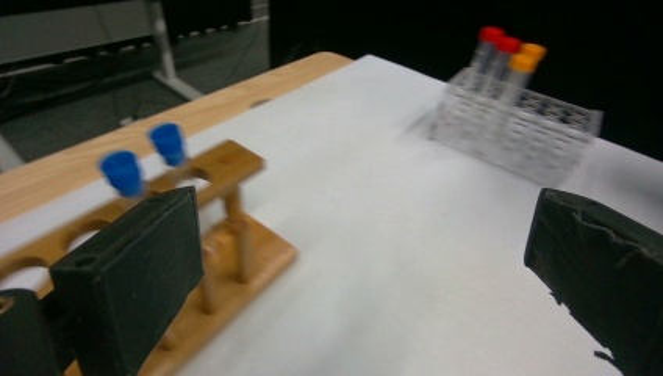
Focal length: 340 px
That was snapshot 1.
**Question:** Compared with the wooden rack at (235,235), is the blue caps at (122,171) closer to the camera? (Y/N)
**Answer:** Y.

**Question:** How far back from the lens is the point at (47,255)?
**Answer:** 15.6cm.

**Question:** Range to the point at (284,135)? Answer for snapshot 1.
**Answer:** 40.3cm.

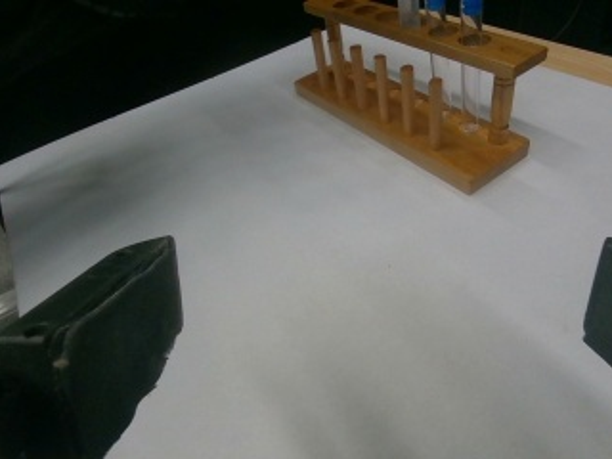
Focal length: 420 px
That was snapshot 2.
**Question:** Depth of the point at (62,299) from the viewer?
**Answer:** 6.7cm.

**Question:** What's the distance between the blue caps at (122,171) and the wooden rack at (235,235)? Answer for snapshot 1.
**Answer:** 7.1cm.

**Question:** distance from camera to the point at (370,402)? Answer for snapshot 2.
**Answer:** 20.6cm.

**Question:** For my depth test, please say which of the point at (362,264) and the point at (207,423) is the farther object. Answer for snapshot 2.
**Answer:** The point at (362,264).

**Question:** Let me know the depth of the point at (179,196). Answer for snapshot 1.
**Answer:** 7.8cm.

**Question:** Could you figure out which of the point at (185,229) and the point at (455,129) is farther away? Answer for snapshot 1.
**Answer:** The point at (455,129).

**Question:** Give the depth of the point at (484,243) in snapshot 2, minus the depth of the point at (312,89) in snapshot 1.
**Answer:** -23.8cm.

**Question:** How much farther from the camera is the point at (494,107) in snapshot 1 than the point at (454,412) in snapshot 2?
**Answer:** 18.0cm.

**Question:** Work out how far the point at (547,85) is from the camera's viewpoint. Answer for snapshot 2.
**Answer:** 37.7cm.

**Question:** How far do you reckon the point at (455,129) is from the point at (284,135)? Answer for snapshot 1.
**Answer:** 20.9cm.

